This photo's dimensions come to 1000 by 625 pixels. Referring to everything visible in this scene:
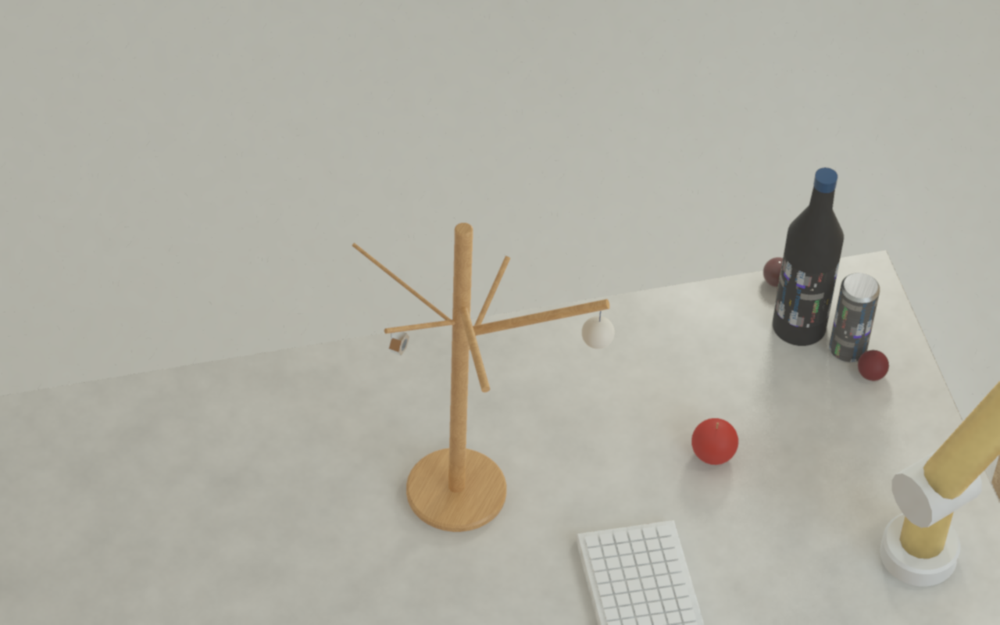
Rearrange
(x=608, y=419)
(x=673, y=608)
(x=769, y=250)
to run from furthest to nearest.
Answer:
(x=769, y=250) > (x=608, y=419) > (x=673, y=608)

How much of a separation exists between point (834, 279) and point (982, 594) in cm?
47.3

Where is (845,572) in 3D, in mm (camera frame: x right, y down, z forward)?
(444, 334, 3351)

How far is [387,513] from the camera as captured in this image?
3.39 meters

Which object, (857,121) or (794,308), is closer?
(794,308)

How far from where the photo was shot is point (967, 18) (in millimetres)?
4984

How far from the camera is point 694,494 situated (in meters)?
3.42

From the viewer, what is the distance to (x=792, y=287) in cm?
351.6

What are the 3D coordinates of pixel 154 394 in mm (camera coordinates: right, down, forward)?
(-465, 111, 3506)

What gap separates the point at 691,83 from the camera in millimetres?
4847

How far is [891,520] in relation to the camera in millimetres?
3366

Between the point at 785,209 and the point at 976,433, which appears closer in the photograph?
the point at 976,433

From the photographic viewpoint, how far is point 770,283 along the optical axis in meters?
3.65

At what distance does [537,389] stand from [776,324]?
347 mm

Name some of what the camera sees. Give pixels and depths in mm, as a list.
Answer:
- bottle [809,266]: 3471 mm
- can [854,316]: 3501 mm

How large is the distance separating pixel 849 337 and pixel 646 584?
0.48m

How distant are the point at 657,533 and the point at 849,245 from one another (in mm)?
1358

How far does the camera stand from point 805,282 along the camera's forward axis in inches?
137.62
